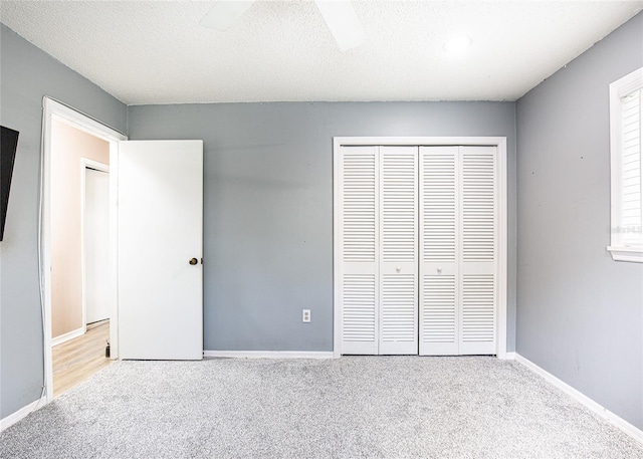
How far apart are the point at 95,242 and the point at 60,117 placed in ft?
6.77

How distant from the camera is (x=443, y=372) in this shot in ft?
7.87

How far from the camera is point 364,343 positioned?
2.71m

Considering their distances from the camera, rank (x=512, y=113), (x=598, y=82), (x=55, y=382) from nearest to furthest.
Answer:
(x=598, y=82) → (x=55, y=382) → (x=512, y=113)

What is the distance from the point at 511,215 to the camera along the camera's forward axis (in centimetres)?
269

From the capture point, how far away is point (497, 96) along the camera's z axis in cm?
261

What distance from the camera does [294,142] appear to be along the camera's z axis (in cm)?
273

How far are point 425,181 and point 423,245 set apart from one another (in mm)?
585

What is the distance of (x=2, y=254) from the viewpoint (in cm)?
173

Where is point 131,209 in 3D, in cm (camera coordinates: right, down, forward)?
(-169, -18, 264)

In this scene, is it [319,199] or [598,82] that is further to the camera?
[319,199]

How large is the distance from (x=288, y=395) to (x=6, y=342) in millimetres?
1715

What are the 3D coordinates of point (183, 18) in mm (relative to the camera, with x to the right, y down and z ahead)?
(-776, -1185, 1671)

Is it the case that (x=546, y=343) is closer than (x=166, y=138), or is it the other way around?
(x=546, y=343)

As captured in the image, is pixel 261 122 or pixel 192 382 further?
pixel 261 122

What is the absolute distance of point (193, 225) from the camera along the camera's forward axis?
8.67 ft

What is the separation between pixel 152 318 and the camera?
2.65 metres

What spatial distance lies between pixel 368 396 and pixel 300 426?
1.77ft

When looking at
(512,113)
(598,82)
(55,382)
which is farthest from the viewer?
(512,113)

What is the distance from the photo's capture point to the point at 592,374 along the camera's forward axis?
1.91 m

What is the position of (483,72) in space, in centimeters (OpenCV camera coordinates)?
(121, -117, 222)

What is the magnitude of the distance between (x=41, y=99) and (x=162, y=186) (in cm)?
93

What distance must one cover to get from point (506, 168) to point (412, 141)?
89 cm
